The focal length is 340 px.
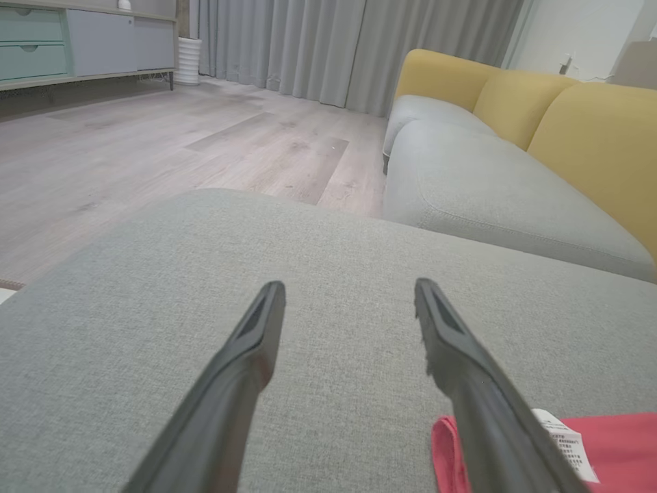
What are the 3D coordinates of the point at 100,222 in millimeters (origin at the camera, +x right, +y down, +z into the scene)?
(-683, -70, 1028)

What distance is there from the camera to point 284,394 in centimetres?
21.9

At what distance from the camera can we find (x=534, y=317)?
1.049ft

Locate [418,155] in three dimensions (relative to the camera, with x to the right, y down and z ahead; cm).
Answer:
(27.6, -28.0, 102.3)

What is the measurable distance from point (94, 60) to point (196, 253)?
234.5 centimetres

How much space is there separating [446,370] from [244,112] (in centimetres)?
281.1

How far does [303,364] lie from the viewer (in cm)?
24.0

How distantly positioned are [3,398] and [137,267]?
14.0cm

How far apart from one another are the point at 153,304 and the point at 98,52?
243.9cm

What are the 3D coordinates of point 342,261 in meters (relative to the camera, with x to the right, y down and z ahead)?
(0.015, 0.017, 0.360)

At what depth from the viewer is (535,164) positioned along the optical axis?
3.719 ft

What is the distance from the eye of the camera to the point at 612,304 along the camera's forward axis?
36.8 cm

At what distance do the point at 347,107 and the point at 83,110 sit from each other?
8.233 ft

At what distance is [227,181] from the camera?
1.458 m

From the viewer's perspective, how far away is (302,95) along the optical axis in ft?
12.300

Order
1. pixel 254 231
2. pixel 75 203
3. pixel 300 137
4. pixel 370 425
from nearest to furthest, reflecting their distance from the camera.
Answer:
pixel 370 425 → pixel 254 231 → pixel 75 203 → pixel 300 137

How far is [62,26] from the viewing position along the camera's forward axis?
175.9 centimetres

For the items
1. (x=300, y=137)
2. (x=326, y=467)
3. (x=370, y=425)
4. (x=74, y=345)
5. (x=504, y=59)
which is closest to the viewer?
(x=326, y=467)

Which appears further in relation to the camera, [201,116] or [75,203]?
[201,116]

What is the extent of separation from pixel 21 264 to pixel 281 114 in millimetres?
2317

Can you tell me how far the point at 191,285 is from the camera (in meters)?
0.298

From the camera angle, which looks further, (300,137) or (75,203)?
(300,137)

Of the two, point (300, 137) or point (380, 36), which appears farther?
point (380, 36)
